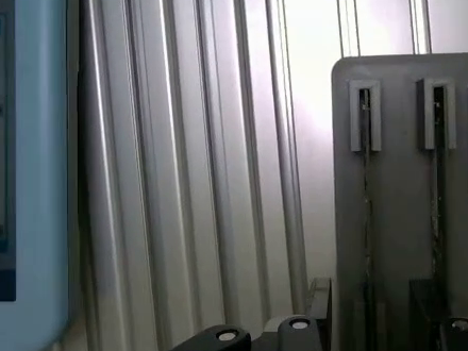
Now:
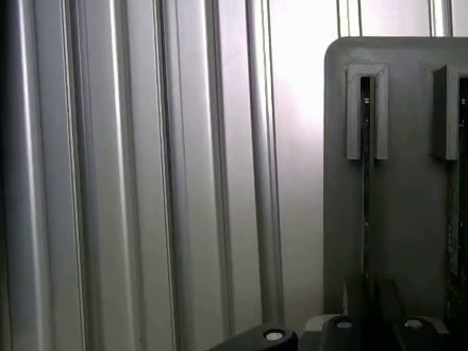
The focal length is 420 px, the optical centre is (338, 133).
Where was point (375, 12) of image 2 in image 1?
[370, 34]
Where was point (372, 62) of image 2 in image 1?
[368, 77]
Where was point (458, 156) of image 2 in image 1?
[435, 146]
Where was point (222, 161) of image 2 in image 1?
[254, 155]
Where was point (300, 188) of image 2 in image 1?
[316, 173]
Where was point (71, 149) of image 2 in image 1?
[137, 150]
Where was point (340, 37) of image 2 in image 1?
[343, 57]
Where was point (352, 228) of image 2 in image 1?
[357, 204]
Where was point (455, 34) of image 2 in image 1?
[433, 49]
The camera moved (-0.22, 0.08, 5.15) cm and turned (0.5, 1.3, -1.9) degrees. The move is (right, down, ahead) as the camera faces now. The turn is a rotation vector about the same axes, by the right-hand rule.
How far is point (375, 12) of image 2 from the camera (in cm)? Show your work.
In image 1: (370, 34)
Lens distortion: small
Corrected for the turn = (370, 34) rotated by (-0.5, -1.3, 1.9) degrees = (364, 39)
Parallax in y = 39 − 12 = 27 px
Pixels from centre = 39 − 133 = -94 px
Depth = (focal length × move down − pixels from centre × move ahead) ÷ parallax = (420 × 0.08 − (-94) × 5.15) ÷ 27 = (33.6 − (-484.1)) ÷ 27 = 517.7 ÷ 27 = 19.2 cm
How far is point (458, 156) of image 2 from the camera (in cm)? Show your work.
In image 1: (435, 146)
Lens distortion: small
Corrected for the turn = (435, 146) rotated by (-0.5, -1.3, 1.9) degrees = (425, 153)
Parallax in x = 425 − 458 = -33 px
Pixels from centre = 425 − 338 = 87 px
Depth = (focal length × move right − pixels from centre × move ahead) ÷ parallax = (420 × (-0.22) − 87 × 5.15) ÷ (-33) = (-92.4 − 448.05) ÷ (-33) = -540.45 ÷ (-33) = 16.4 cm
